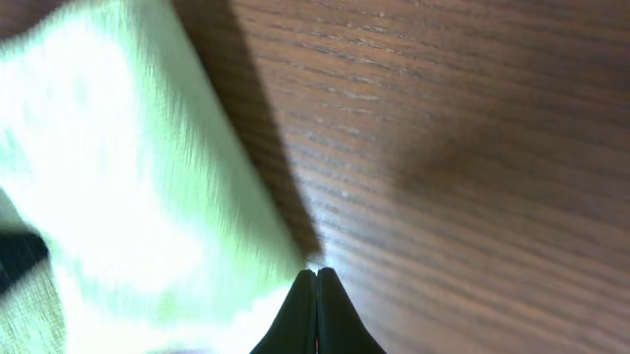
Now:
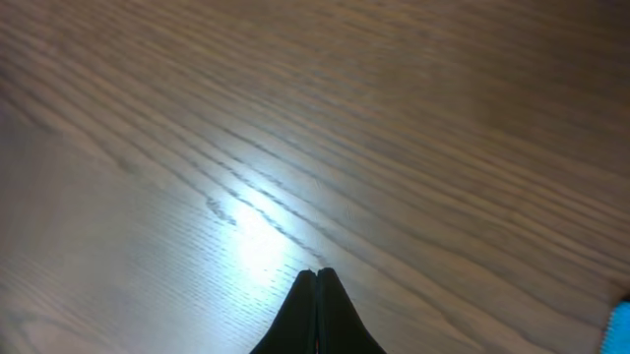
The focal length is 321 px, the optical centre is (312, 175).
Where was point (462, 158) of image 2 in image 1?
[495, 248]
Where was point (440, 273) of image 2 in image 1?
out of view
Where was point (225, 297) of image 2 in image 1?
out of view
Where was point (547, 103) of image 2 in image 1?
[626, 162]
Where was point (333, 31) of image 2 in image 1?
[290, 83]
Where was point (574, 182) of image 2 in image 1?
out of view
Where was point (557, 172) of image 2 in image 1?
out of view
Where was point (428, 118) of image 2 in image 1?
[438, 193]
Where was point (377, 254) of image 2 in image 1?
out of view
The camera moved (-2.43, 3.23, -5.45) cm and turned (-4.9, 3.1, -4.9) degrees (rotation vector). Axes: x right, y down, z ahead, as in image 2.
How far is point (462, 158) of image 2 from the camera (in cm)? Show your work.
Same point in image 1: (495, 248)
Lens distortion: small
Corrected for the turn = (495, 248) rotated by (4.9, -3.1, 4.9) degrees = (464, 232)
Disparity in y = 232 - 158 = 74 px
Pixels from centre = 232 - 175 = 57 px
Depth = (focal length · move down - pixels from centre · move ahead) / disparity = (321 · 3.23 - 57 · (-5.45)) / 74 = (1036.83 - (-310.65)) / 74 = 1347.48 / 74 = 18.2 cm
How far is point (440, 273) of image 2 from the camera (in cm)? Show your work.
Same point in image 1: out of view, so can't triangulate
Depth by eye ≈ 19.8 cm
